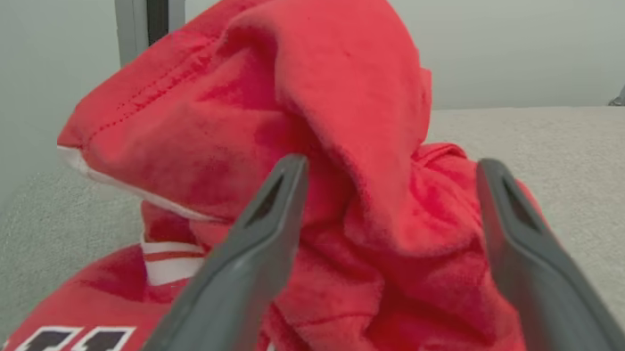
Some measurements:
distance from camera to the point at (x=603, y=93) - 37.7 inches.
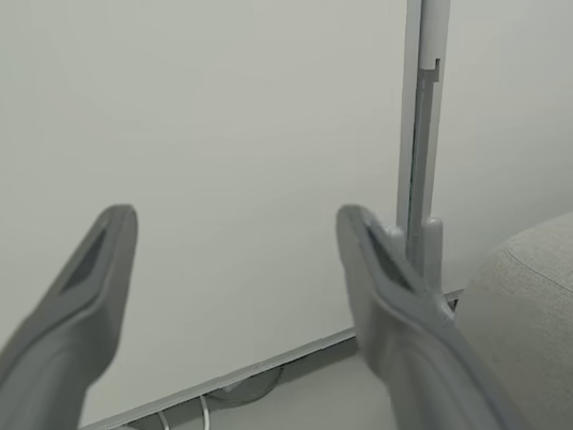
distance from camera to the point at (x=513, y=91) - 34.3 inches.
